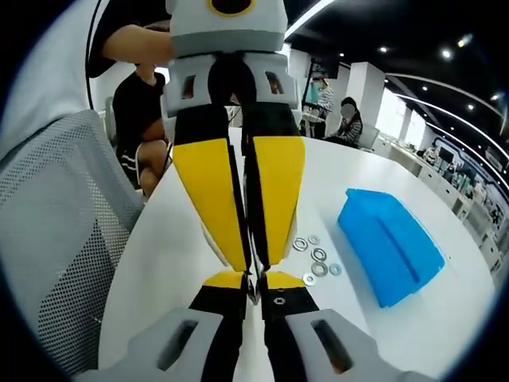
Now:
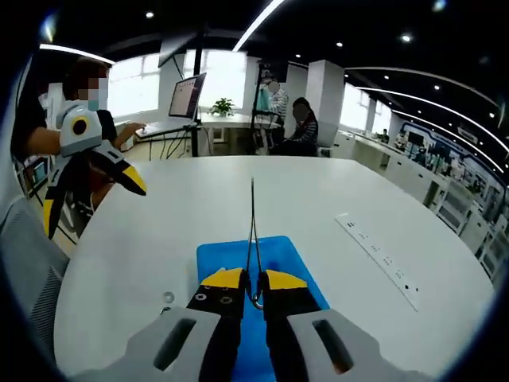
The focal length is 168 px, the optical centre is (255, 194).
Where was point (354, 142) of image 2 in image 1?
[389, 147]
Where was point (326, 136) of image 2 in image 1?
[366, 138]
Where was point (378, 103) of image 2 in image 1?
[413, 113]
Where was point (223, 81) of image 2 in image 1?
hidden
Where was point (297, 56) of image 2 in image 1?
[341, 54]
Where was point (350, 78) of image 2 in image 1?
[389, 84]
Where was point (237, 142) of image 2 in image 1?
hidden
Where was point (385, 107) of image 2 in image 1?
[420, 118]
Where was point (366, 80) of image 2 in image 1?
[404, 88]
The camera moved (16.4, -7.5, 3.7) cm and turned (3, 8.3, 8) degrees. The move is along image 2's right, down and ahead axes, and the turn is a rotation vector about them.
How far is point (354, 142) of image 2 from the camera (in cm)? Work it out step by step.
In image 1: (389, 147)
Lens distortion: too large to triangulate
Estimated depth ≈ 244.3 cm
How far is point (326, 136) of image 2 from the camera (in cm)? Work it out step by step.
In image 1: (366, 138)
Lens distortion: too large to triangulate
Estimated depth ≈ 206.6 cm
